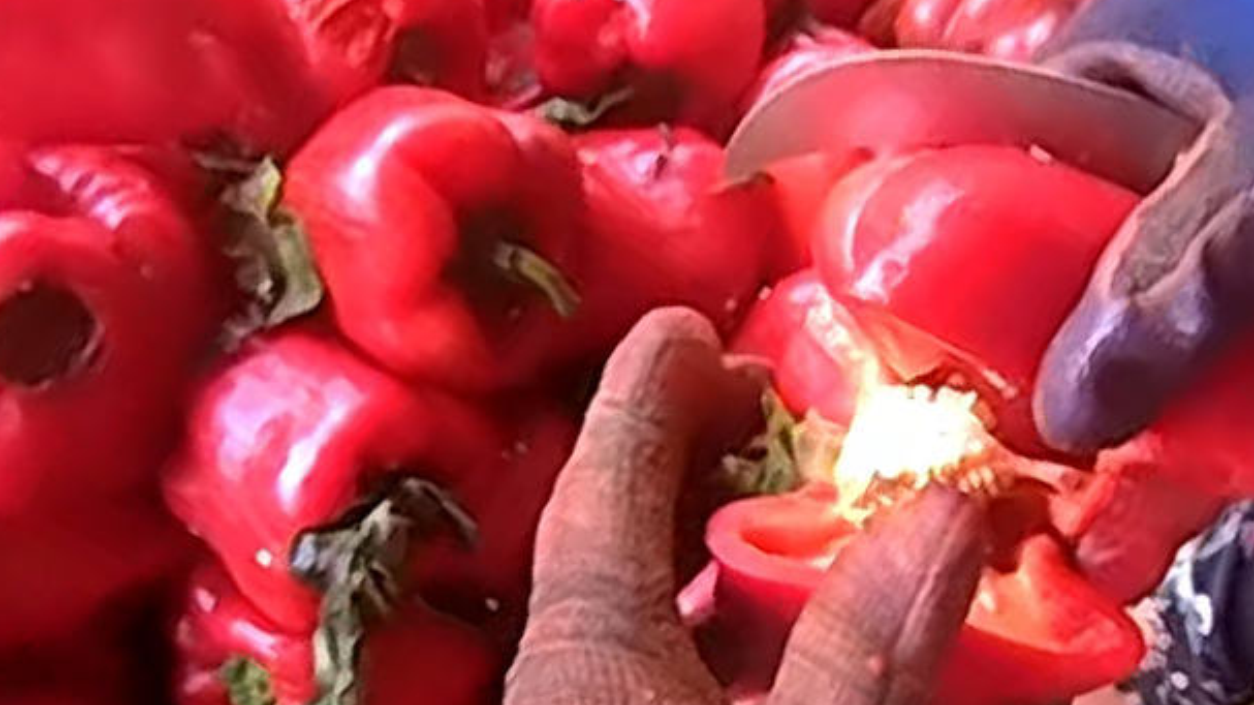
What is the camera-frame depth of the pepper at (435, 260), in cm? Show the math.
Edges: (435, 89), (435, 385)
Physical size parallel to the image plane: about 9.7 cm
Size in pixels = 385 - 89 = 296 px
Focal length: about 1510 px
Distance from the camera = focal length * physical size / size in pixels = 1510 * 9.7 / 296 = 49.5 cm
